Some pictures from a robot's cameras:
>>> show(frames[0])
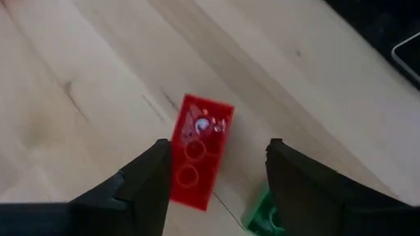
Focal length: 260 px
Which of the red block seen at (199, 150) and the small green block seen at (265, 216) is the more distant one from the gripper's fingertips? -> The small green block
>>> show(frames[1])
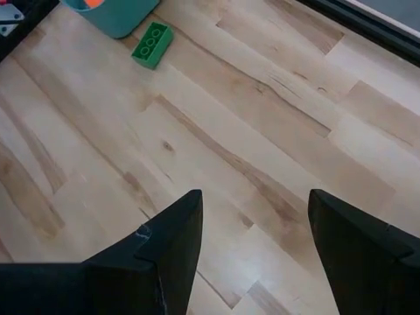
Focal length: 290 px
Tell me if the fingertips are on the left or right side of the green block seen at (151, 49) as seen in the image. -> Right
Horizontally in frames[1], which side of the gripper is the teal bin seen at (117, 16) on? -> Left
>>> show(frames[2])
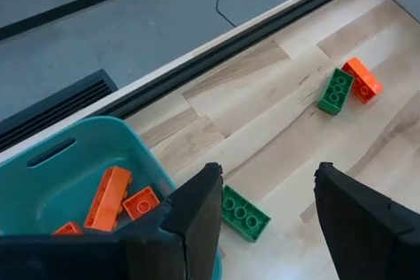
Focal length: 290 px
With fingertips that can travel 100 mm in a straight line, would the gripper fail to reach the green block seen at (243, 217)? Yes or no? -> Yes
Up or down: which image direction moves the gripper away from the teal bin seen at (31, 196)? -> Up
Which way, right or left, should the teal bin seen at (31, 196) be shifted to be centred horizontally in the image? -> Right
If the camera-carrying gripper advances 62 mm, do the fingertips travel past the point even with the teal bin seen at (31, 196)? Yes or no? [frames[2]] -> No
